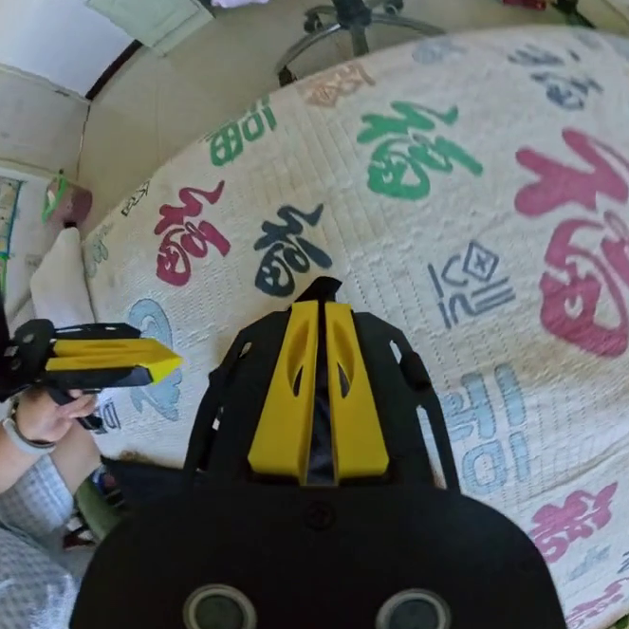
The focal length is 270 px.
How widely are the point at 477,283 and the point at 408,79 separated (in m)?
0.312

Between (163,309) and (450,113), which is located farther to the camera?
(163,309)

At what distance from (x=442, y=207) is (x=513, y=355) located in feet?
0.631

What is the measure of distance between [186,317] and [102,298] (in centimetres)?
27.3

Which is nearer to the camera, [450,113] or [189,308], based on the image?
[450,113]

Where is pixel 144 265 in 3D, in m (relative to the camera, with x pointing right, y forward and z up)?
(-0.313, 0.431, 0.089)

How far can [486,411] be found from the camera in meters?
0.258

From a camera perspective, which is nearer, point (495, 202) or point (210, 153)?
point (495, 202)

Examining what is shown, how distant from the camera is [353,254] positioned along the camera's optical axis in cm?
31.5

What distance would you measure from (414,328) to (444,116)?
0.288 meters

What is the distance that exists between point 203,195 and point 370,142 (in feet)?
0.882

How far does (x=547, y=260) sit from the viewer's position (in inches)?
9.57

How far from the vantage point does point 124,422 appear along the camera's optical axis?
503 millimetres

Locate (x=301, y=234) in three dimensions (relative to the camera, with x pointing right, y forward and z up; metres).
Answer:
(-0.018, 0.338, 0.103)

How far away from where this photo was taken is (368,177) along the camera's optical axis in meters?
0.306

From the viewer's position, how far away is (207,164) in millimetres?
386

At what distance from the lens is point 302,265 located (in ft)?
1.105

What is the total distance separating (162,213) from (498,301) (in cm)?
53.3

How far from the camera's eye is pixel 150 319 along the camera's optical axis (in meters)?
0.429

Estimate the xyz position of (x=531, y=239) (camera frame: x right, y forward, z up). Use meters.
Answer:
(0.261, 0.249, 0.090)

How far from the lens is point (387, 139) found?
29.6 cm
